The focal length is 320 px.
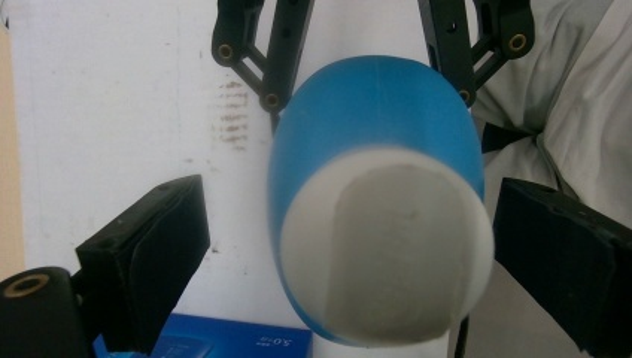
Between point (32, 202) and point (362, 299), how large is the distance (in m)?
0.472

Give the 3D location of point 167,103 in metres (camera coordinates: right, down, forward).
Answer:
(-0.161, -0.082, 0.349)

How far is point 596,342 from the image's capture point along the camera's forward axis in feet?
0.244

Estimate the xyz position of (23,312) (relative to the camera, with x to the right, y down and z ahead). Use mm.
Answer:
(-58, 26, 63)

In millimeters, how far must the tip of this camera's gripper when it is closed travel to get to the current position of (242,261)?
272

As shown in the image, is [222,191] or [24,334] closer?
[24,334]

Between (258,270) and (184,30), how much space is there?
0.268 metres

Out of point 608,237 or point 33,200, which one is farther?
point 33,200

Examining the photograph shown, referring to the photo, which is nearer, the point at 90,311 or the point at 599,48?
the point at 90,311

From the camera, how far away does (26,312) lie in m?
0.063

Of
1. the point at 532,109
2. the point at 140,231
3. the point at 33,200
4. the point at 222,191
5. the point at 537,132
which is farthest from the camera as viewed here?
the point at 537,132

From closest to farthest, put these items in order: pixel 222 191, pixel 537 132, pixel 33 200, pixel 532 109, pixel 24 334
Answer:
pixel 24 334 < pixel 222 191 < pixel 33 200 < pixel 532 109 < pixel 537 132

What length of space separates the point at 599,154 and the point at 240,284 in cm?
43.5

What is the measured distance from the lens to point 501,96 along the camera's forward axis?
1.429 feet

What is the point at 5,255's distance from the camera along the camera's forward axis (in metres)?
0.408

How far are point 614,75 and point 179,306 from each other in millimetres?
553

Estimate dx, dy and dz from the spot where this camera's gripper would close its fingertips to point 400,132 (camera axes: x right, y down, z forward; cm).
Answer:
(0.6, -1.6, -5.4)

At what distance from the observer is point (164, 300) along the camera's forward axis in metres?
0.089

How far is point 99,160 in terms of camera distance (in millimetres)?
366

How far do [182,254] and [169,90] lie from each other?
300 mm

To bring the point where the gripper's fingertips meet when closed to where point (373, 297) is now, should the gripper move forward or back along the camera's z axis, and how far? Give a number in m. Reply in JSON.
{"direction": "back", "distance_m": 0.051}

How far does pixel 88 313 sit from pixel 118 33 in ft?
1.214

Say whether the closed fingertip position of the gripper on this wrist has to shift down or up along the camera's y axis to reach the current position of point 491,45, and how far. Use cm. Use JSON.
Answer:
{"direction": "up", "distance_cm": 4.8}

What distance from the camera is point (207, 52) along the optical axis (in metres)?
0.338

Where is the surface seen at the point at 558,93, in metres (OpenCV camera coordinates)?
(0.306, -0.109, 0.406)

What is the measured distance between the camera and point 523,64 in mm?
406

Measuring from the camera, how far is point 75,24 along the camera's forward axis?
35.3cm
